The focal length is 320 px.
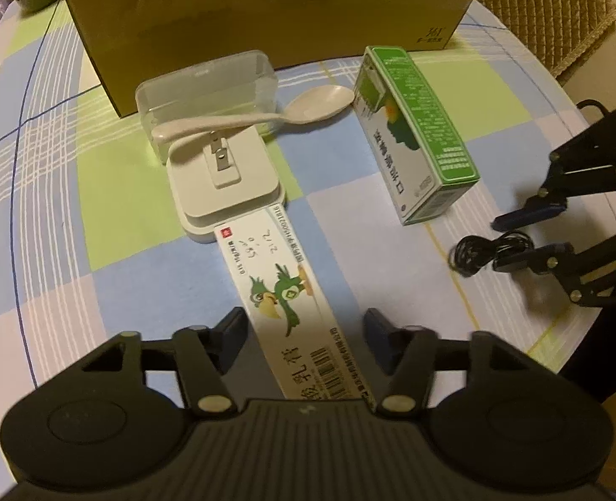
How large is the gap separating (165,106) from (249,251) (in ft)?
0.33

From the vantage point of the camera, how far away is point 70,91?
0.661ft

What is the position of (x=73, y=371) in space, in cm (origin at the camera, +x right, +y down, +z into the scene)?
(-6.4, 3.2, 6.3)

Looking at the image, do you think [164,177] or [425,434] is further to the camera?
[164,177]

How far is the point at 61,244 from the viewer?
16.9 cm

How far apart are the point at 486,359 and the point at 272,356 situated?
113 mm

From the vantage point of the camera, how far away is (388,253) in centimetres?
19.8

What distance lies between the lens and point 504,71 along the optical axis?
28.5cm

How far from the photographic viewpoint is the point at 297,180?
0.666 ft

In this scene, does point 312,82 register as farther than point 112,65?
Yes

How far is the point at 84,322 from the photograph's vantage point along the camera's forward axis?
0.16 m

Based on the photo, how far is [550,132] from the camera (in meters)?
0.27

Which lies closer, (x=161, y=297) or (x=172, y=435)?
(x=172, y=435)

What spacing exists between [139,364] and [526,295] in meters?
0.25

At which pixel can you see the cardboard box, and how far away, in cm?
[271, 16], 17.0 cm

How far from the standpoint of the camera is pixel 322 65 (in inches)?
9.26

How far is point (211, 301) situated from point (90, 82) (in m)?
0.23

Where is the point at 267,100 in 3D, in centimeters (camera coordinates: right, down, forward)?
(-2.6, -9.6, 18.6)
